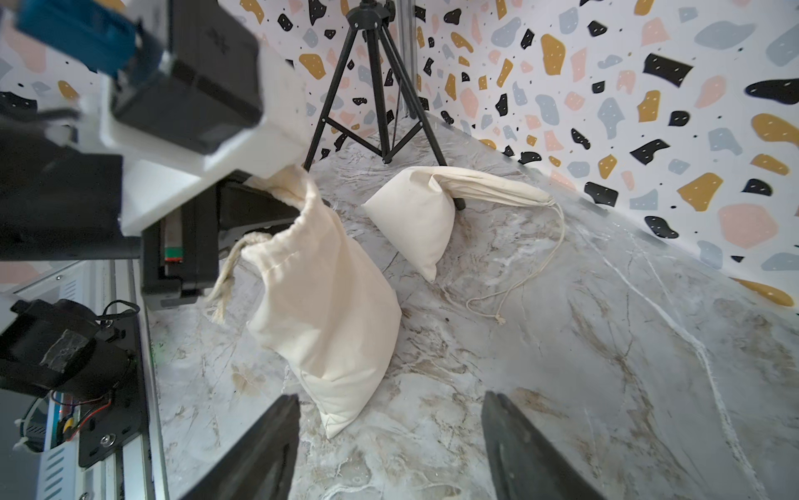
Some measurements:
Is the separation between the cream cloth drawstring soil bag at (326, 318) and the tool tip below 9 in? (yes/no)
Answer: yes
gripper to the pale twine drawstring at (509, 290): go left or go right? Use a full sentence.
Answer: Measured against the claw, the pale twine drawstring at (509, 290) lies right.
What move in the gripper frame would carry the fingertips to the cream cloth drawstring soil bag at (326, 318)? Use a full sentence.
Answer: The gripper should go 2.0 in left, 1.8 in down and 3.8 in forward.
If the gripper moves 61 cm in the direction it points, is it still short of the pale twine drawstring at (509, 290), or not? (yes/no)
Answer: no
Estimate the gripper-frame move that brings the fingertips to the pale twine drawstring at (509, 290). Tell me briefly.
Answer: You'd move 6.6 in right, 5.9 in down and 11.1 in forward.
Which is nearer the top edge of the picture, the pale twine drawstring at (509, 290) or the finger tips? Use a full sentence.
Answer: The pale twine drawstring at (509, 290) is closer to the top edge than the finger tips.
